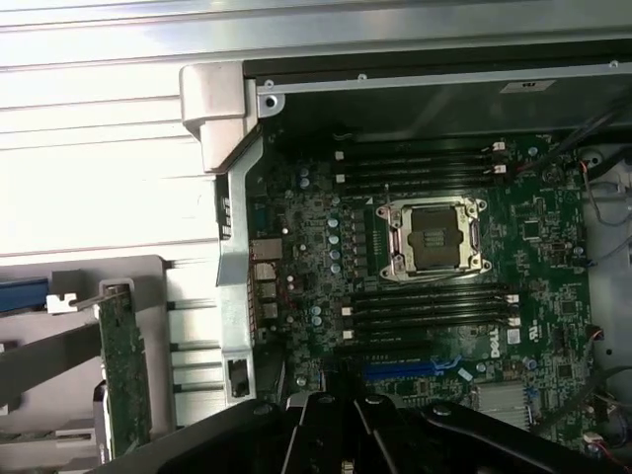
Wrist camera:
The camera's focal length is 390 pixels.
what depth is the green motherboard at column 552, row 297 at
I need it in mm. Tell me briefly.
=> Along the camera's viewing axis, the green motherboard at column 552, row 297 is 357 mm out.
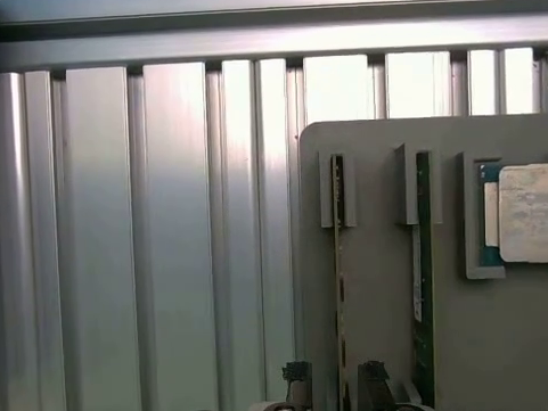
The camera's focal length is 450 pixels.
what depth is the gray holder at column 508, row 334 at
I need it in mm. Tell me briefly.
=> Along the camera's viewing axis, the gray holder at column 508, row 334 is 202 mm out.
